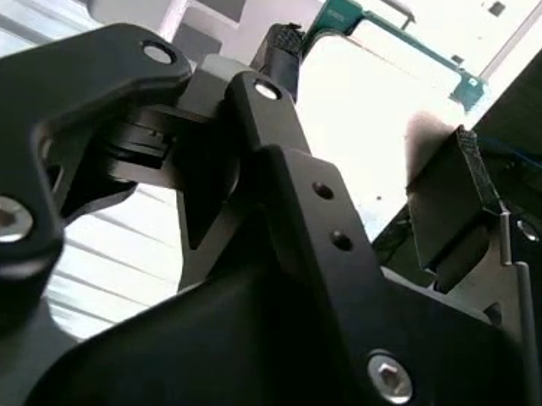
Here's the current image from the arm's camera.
Distance from the point at 224,44 to the point at 266,229 in centimeters? Leave out the unit.
Answer:
28.5
Camera distance of the point at 113,35 in centimeters? Leave out the unit.
Answer:
10.7
Which is the far one, the point at 364,281 or the point at 224,44?
Answer:
point at 224,44
